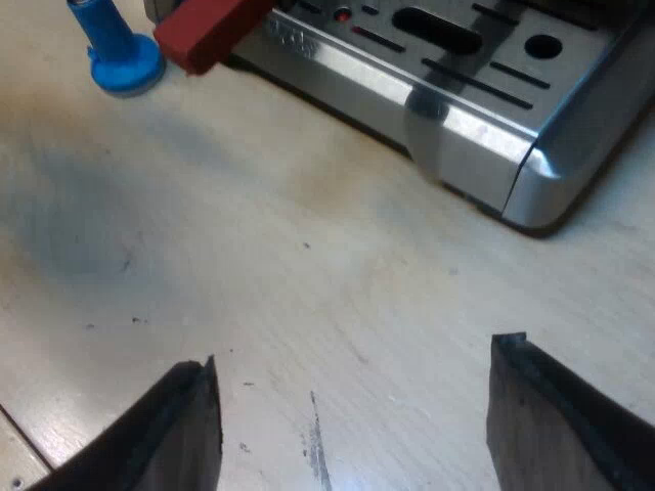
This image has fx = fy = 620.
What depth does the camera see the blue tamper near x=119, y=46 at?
42.0 cm.
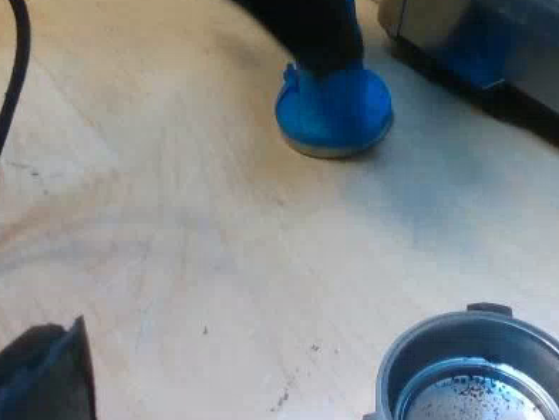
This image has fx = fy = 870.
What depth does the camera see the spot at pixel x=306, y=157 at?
37.0 cm.
